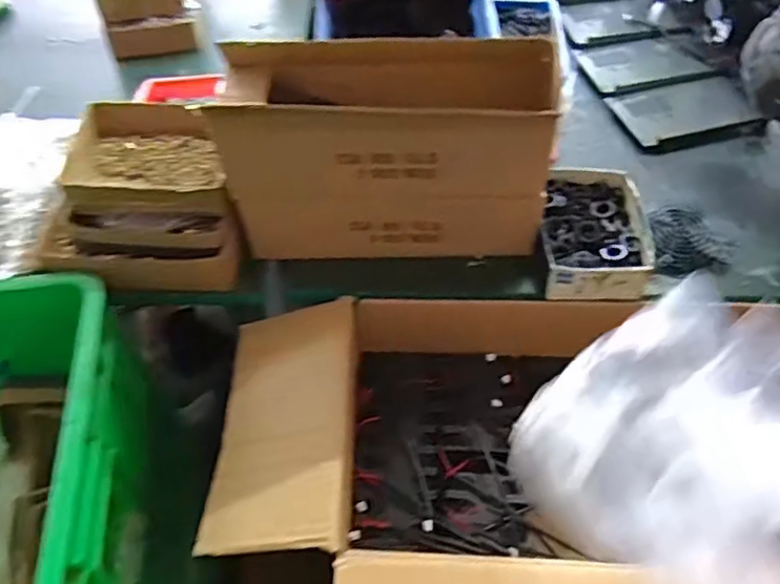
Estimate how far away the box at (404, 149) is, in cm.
66.4
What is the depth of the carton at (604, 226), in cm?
72.7
